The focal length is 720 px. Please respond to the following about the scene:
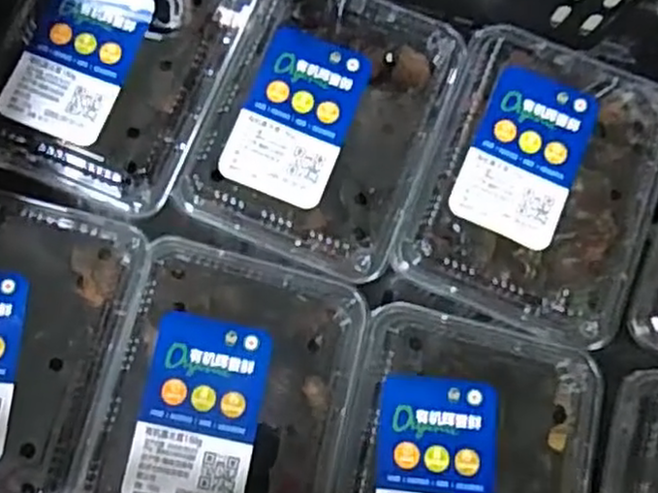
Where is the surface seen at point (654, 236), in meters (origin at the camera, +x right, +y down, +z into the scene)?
(0.187, -0.005, 0.446)

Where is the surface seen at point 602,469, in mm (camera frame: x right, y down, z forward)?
(146, 122, 411)

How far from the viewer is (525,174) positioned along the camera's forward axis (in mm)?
427

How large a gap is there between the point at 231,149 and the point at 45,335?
14.4 centimetres

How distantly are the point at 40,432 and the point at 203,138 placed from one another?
0.187 metres

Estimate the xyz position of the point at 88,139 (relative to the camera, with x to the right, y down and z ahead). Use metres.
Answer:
(-0.137, -0.060, 0.395)

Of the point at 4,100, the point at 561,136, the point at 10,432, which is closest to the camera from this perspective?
the point at 10,432

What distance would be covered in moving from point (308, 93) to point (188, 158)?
0.079 m

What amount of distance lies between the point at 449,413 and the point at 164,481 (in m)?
0.152

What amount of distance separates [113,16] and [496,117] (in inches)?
9.12

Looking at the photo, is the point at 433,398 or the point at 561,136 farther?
the point at 561,136

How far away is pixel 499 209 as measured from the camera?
0.418 m

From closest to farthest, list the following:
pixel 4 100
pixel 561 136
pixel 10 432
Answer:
1. pixel 10 432
2. pixel 4 100
3. pixel 561 136

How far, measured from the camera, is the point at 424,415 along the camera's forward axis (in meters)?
0.384

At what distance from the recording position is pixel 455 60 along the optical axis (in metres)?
0.457

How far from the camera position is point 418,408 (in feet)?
1.261

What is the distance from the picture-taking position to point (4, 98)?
0.389 meters

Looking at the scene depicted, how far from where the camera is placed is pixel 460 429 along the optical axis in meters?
0.385

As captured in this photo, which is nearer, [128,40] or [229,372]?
[229,372]

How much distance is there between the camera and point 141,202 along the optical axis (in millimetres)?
407

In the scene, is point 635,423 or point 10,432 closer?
point 10,432

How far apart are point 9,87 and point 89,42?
53 millimetres

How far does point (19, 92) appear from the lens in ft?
1.287
